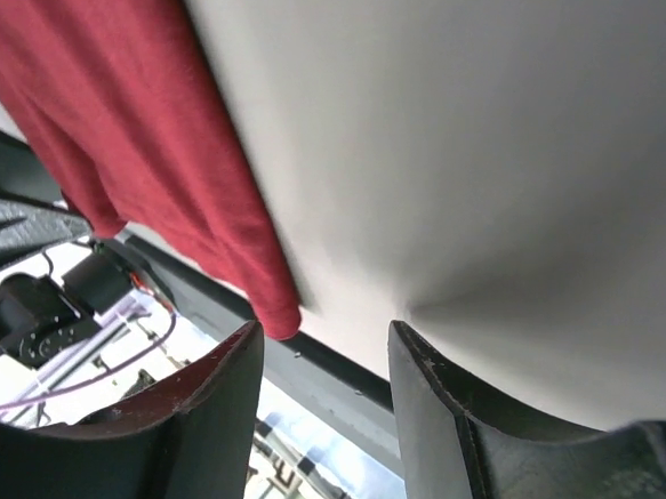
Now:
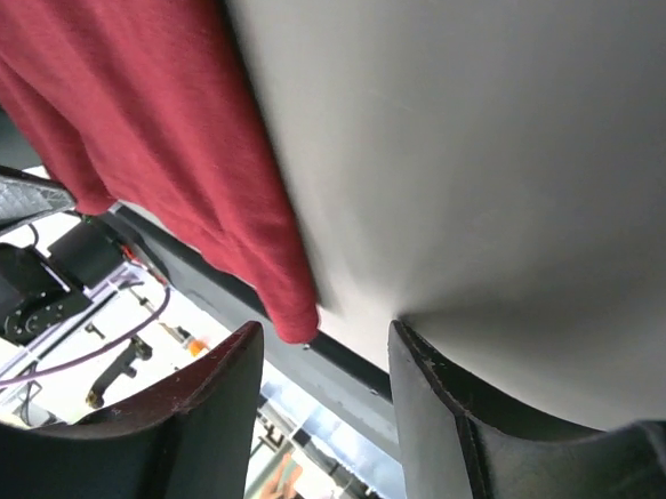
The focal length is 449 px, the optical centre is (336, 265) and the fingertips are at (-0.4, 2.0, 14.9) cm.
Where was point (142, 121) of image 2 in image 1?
[145, 146]
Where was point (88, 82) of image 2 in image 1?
[102, 117]
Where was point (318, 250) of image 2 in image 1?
[295, 250]
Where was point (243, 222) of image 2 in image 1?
[228, 224]
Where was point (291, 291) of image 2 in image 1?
[273, 287]
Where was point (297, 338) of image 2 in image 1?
[280, 333]
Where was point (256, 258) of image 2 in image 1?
[241, 258]
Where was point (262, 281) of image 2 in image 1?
[247, 280]
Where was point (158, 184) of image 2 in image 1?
[160, 203]
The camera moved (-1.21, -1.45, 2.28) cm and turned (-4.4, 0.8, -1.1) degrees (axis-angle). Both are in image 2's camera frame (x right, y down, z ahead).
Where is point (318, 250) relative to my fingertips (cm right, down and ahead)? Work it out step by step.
In image 1: (295, 250)
Lens distortion: small
With the camera's turn undone = (295, 250) rotated by (4.4, -0.8, 1.1) degrees = (289, 214)
Shift in y = 214 − 250 = -36 px
Pixels from centre = 214 − 265 = -51 px
Depth = (focal length × move down − pixels from centre × move ahead) / shift = (449 × (-1.45) − (-51) × 2.28) / (-36) = (-651.05 − (-116.28)) / (-36) = -534.77 / (-36) = 14.9 cm
Right of the camera = (x − centre x) × depth / focal length = (318 − 336) × 14.9 / 449 = -0.6 cm
Down from the camera = (y − centre y) × depth / focal length = (250 − 265) × 14.9 / 449 = -0.5 cm
From the fingertips = (right, down, depth) − fingertips = (-0.6, -0.5, 14.9) − (-0.4, 2.0, 14.9) = (-0.2, -2.5, 0.0) cm
Between the fingers? no
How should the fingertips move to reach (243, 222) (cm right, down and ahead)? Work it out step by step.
In image 1: (228, 224)
Lens distortion: small
With the camera's turn undone = (228, 224) rotated by (4.4, -0.8, 1.1) degrees = (221, 187)
Shift in y = 187 − 222 = -35 px
Pixels from centre = 187 − 265 = -78 px
Depth = (focal length × move down − pixels from centre × move ahead) / shift = (449 × (-1.45) − (-78) × 2.28) / (-35) = (-651.05 − (-177.84)) / (-35) = -473.21 / (-35) = 13.5 cm
Right of the camera = (x − centre x) × depth / focal length = (243 − 336) × 13.5 / 449 = -2.8 cm
Down from the camera = (y − centre y) × depth / focal length = (222 − 265) × 13.5 / 449 = -1.3 cm
From the fingertips = (right, down, depth) − fingertips = (-2.8, -1.3, 13.5) − (-0.4, 2.0, 14.9) = (-2.4, -3.3, -1.4) cm
Between the fingers? no
